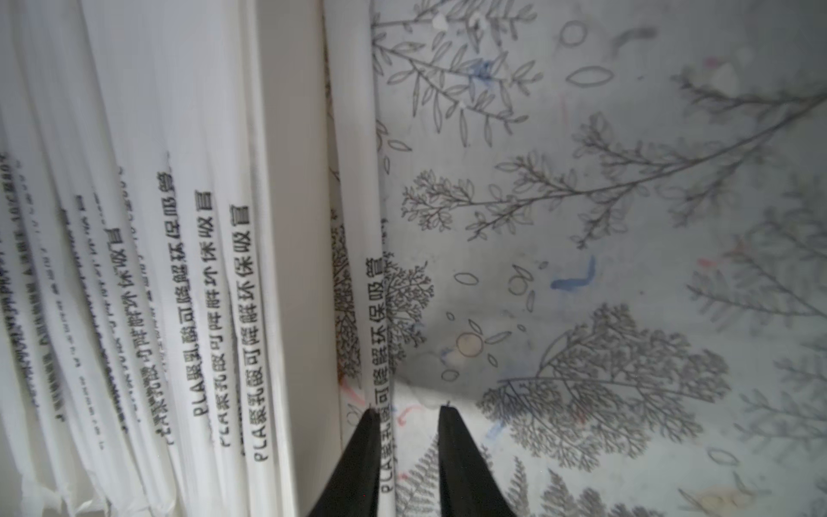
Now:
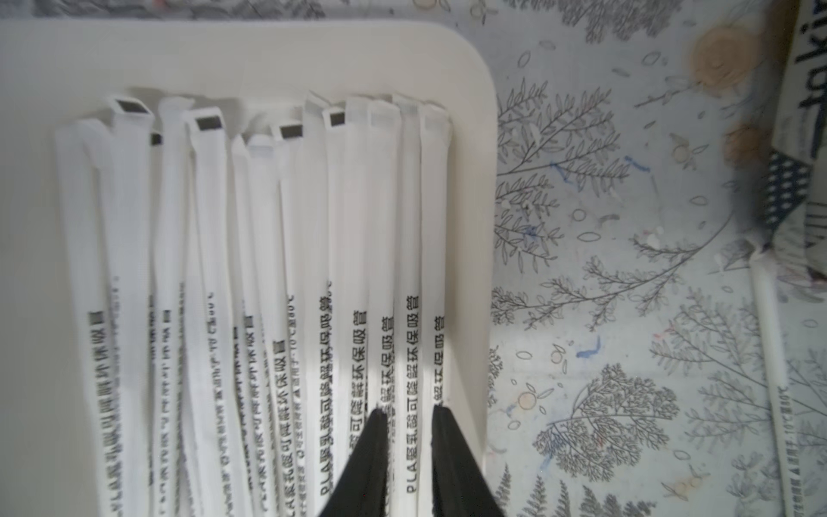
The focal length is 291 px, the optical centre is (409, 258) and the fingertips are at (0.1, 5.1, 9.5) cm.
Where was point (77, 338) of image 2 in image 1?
out of view
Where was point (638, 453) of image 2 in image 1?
[644, 442]
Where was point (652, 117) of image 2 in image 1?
out of view
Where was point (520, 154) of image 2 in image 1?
out of view
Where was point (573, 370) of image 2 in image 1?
[545, 307]
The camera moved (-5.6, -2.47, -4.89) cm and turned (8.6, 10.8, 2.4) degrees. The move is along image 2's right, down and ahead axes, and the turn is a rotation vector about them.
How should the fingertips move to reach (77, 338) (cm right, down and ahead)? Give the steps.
Same point in image 1: out of view, so can't triangulate
Depth by eye ≈ 12.5 cm
Right of the camera ≈ -14.3 cm
Down from the camera ≈ 3.2 cm
From the fingertips = (right, down, depth) - fingertips = (-14.3, 3.2, 12.5) - (0.1, 5.1, 9.5) = (-14.4, -1.9, 3.0) cm
Would the fingertips close on that exact spot? no
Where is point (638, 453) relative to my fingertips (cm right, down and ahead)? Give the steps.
Same point in image 1: (644, 442)
Lens distortion: small
Corrected for the turn = (644, 442) rotated by (-8.6, -10.8, -2.4) degrees = (590, 471)
Disparity in x = 590 - 638 = -48 px
Pixels from centre = 590 - 409 = 181 px
Depth = (focal length · move right - pixels from centre · move ahead) / disparity = (291 · (-5.6) - 181 · (-4.89)) / (-48) = (-1629.6 - (-885.09)) / (-48) = -744.51 / (-48) = 15.5 cm
Right of the camera ≈ 12.3 cm
Down from the camera ≈ 9.7 cm
From the fingertips = (right, down, depth) - fingertips = (12.3, 9.7, 15.5) - (0.1, 5.1, 9.5) = (12.2, 4.6, 6.0) cm
Would the fingertips close on that exact spot? no
